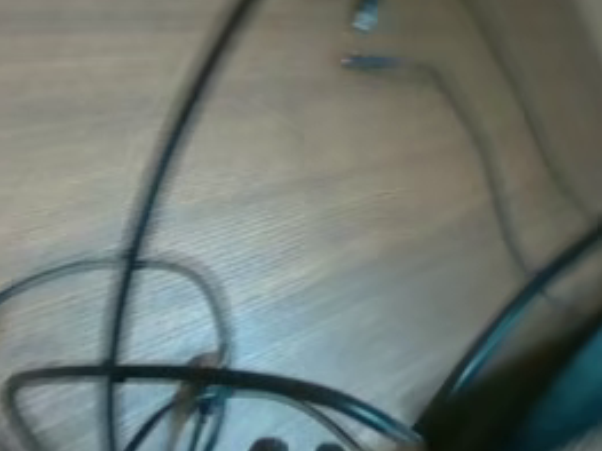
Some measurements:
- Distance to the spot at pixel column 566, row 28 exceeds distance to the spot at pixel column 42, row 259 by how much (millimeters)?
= 495
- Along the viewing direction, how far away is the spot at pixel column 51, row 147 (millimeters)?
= 316
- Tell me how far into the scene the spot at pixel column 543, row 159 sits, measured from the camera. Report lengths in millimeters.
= 651
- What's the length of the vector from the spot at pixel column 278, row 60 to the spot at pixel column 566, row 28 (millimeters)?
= 477
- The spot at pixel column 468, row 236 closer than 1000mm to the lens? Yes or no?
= Yes.
